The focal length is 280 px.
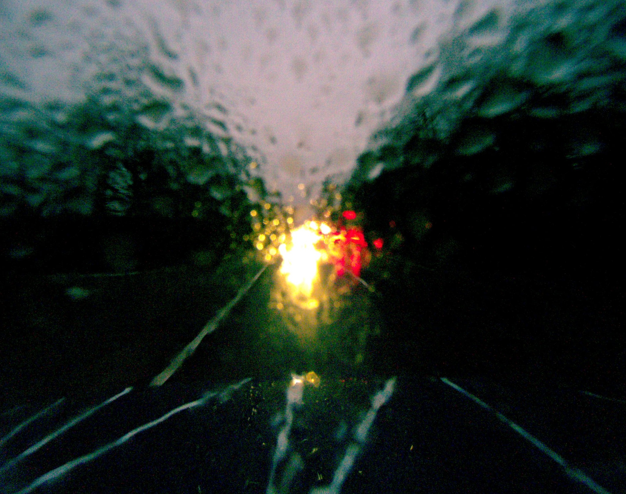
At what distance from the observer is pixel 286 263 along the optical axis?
49.3 feet

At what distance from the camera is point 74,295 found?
9642 millimetres

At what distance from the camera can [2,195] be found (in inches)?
945

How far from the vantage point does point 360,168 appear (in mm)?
55632

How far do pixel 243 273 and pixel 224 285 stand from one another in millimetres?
2886

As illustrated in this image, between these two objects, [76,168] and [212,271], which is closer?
[212,271]

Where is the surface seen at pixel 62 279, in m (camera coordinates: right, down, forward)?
(-14.22, 1.87, 15.46)

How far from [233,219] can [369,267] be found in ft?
114

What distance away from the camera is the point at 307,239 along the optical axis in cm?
3289

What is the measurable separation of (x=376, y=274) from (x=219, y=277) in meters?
6.14

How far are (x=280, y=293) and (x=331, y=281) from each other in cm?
215

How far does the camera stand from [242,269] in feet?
44.2

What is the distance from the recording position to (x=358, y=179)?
53822 mm

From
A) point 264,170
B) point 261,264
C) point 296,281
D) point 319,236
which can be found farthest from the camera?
point 264,170

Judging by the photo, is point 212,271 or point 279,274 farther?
point 212,271

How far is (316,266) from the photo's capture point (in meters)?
13.1

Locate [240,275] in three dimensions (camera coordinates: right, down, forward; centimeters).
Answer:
(-297, 115, 1146)

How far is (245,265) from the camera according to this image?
15524 mm

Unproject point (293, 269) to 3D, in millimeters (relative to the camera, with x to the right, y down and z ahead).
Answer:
(-867, 995, 12413)

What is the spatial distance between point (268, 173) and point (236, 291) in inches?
1945

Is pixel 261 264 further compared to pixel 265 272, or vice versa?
pixel 261 264

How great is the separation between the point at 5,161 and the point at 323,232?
40397 millimetres

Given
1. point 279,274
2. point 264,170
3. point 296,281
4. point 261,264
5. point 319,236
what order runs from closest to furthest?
point 296,281
point 279,274
point 261,264
point 319,236
point 264,170
